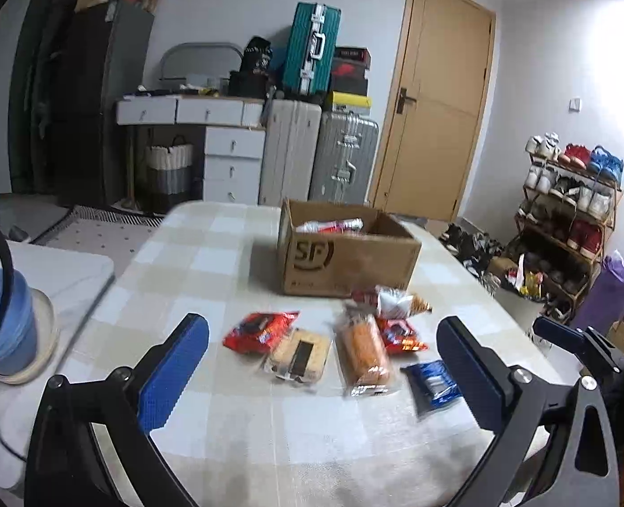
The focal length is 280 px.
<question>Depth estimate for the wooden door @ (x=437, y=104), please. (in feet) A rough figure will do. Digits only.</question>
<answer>8</answer>
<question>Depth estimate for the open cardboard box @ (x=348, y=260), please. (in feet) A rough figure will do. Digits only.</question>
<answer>2</answer>
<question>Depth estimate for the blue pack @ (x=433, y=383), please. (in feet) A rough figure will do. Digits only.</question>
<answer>1</answer>
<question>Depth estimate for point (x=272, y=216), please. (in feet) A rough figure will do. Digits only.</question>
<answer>3</answer>
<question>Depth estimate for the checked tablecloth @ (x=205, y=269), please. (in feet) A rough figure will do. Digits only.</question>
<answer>2</answer>
